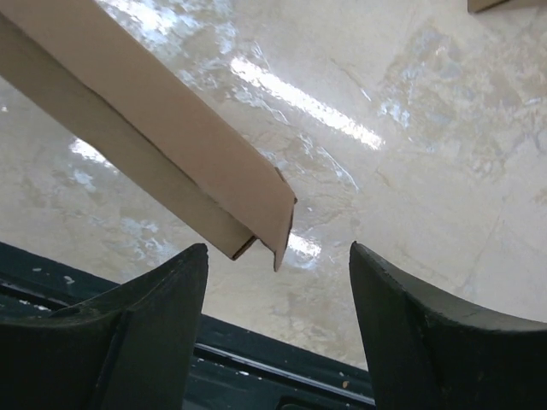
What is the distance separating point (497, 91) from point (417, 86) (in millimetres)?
72

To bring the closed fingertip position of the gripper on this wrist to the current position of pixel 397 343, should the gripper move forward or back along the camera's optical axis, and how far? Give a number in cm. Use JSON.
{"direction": "back", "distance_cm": 6.1}

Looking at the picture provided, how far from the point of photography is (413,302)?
8.1 centimetres

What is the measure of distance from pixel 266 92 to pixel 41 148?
17.1 cm

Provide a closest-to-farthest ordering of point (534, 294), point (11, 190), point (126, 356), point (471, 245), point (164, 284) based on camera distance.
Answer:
point (126, 356) < point (164, 284) < point (11, 190) < point (471, 245) < point (534, 294)

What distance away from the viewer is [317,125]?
10.51 inches

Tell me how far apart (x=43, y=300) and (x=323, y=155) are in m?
0.26

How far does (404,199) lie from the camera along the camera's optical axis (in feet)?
0.96

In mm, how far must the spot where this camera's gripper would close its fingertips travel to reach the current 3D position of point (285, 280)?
155

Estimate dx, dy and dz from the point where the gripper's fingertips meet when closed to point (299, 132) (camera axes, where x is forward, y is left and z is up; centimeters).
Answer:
(11.7, -1.7, 7.9)

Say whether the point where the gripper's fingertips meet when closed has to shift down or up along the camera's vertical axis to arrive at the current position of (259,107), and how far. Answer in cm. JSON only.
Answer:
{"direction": "up", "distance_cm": 9.7}

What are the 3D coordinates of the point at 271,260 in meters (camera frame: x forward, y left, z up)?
(0.292, 0.008, -0.044)

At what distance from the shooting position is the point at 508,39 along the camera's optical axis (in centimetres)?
27.0

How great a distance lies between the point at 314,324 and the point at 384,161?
0.16 metres

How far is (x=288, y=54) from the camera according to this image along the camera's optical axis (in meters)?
0.25

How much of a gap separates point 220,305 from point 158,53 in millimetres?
207

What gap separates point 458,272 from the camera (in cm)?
32.1

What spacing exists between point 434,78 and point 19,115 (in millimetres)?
315

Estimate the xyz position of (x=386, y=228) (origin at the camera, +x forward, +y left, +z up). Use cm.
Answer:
(29.9, -9.5, -1.6)

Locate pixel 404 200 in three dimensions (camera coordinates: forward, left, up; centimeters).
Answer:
(29.4, -10.9, 0.9)

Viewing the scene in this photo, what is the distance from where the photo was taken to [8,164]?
0.24 m

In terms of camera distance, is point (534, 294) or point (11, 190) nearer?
point (11, 190)

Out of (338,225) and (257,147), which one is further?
(338,225)

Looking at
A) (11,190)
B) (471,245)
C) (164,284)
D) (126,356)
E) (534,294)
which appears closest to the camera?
(126,356)

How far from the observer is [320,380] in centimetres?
33.4

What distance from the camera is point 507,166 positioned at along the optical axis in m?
0.30

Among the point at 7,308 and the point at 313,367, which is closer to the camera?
the point at 7,308
